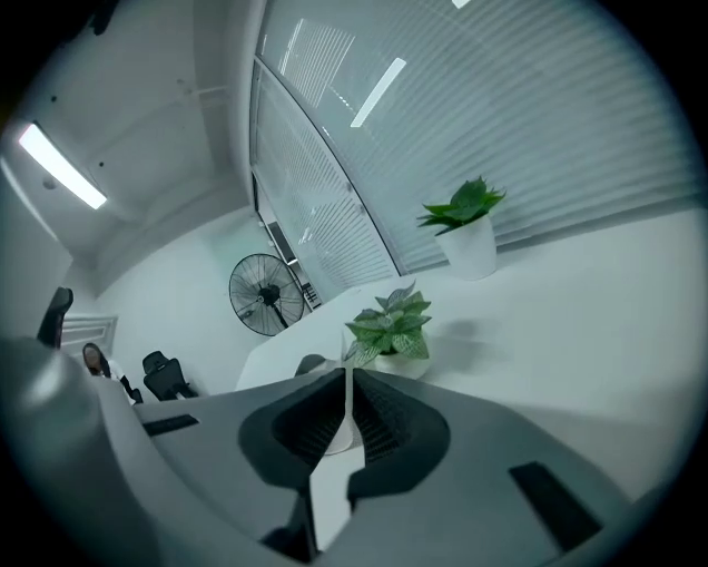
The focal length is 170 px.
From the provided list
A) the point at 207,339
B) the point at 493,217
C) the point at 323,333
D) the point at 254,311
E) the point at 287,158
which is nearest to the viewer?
the point at 493,217

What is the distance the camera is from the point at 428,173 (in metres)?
0.34

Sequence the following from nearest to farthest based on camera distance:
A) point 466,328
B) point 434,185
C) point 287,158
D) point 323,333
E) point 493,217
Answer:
point 466,328 < point 493,217 < point 434,185 < point 323,333 < point 287,158

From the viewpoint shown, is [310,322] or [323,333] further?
[310,322]

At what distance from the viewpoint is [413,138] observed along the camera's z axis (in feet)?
1.05

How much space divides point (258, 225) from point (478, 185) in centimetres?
263.3

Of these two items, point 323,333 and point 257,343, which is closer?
point 323,333

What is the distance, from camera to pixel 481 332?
16.8cm

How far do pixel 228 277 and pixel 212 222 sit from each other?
87.6 cm

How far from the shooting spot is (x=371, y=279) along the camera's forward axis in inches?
29.62

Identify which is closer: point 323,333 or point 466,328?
point 466,328

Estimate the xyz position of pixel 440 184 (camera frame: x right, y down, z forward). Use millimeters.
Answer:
(204, -234, 338)

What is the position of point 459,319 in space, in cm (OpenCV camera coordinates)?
(15.0, 5.1, 21.4)

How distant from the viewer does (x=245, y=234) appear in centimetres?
210.7

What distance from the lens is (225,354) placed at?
1.86 m

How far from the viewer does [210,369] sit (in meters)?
1.75

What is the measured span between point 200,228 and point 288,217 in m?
1.78

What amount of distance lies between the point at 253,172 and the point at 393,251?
5.890ft

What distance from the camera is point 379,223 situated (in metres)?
0.55

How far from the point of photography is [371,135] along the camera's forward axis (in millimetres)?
392

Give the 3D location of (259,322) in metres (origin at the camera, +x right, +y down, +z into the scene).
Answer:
(-0.913, 0.379, 1.486)

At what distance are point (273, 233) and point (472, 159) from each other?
251.2 cm

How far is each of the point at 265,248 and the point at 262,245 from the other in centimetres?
7.0
